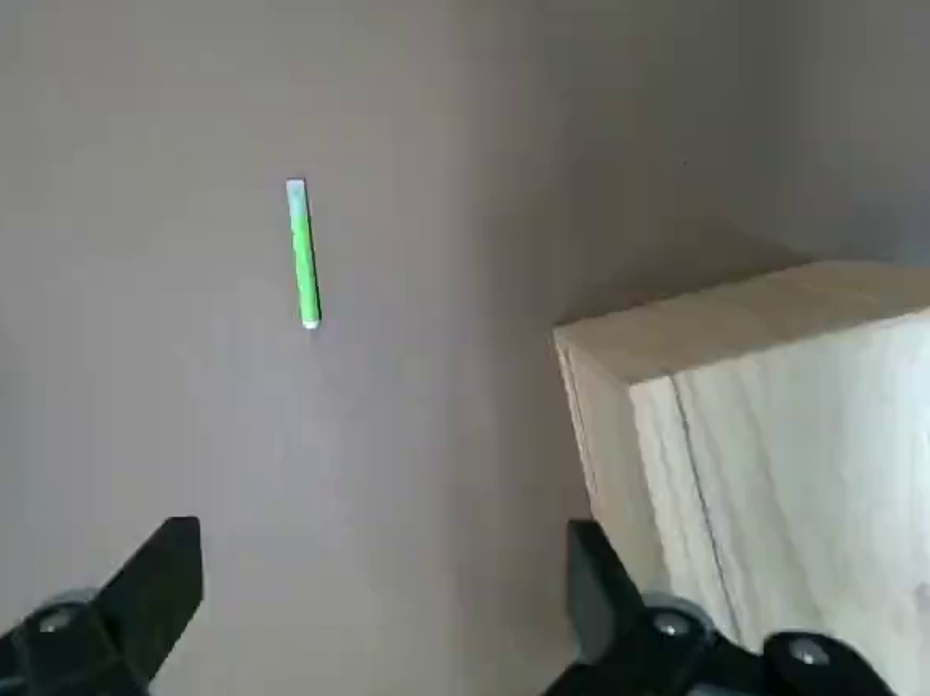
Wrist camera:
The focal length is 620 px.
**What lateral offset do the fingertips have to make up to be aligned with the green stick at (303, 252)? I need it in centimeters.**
10.5 centimeters to the left.

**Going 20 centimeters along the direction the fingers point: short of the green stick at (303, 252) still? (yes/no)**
Yes.

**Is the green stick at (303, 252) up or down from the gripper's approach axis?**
Up.

